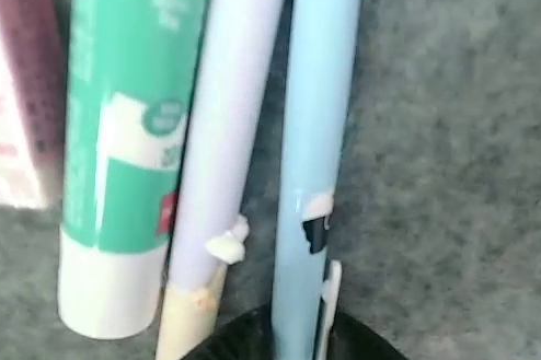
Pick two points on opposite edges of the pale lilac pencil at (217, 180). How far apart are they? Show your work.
Real size ≈ 1.3 cm
Edge pixels: (183, 175), (245, 185)
Apparent size = sqrt((245 - 183)^2 + (185 - 175)^2) = 63 px
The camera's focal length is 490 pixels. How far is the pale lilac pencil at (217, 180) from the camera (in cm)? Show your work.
Depth = focal length * real size / apparent size = 490 * 1.3 / 63 = 10.1 cm
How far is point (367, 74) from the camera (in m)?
0.101
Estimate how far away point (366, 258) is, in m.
0.121
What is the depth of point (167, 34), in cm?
8.4
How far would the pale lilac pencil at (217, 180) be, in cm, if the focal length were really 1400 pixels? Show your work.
Depth = focal length * real size / apparent size = 1400 * 1.3 / 63 = 28.9 cm
